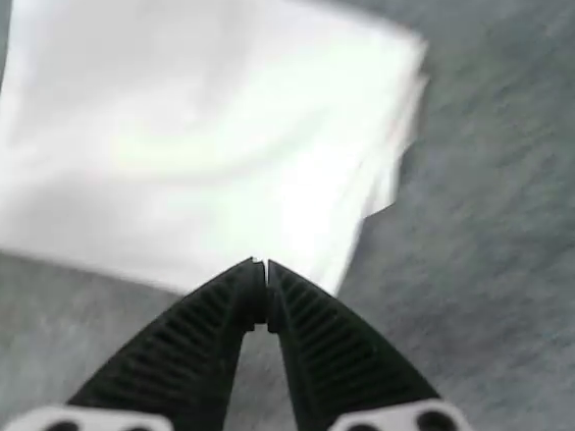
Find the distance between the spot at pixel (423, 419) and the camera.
about 7.8 cm
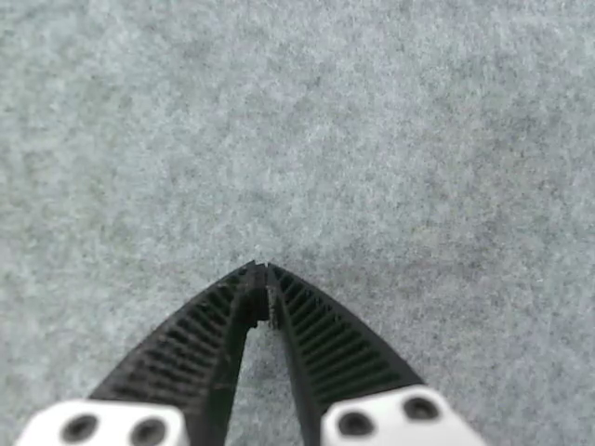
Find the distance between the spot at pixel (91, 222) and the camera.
about 13.0 cm
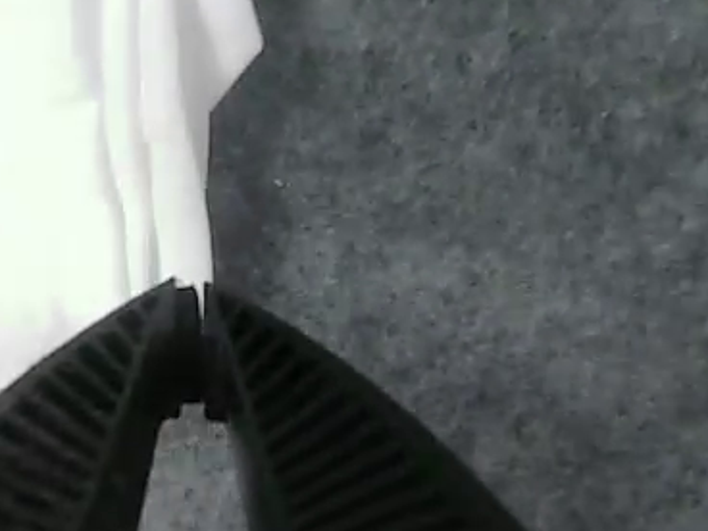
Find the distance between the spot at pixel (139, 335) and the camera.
about 11.7 cm
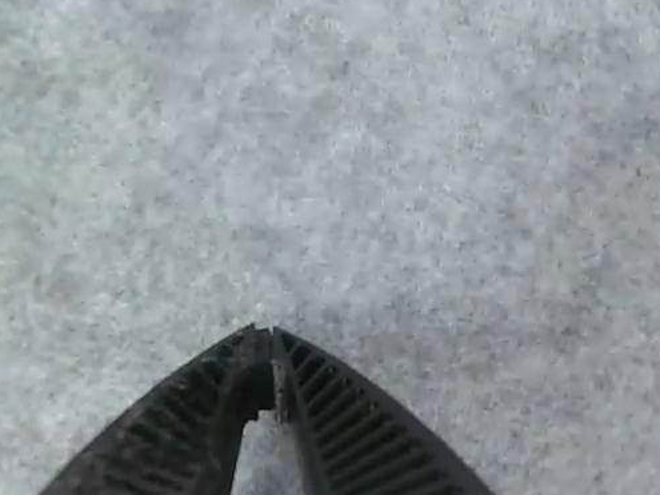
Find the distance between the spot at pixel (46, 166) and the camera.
about 13.0 cm
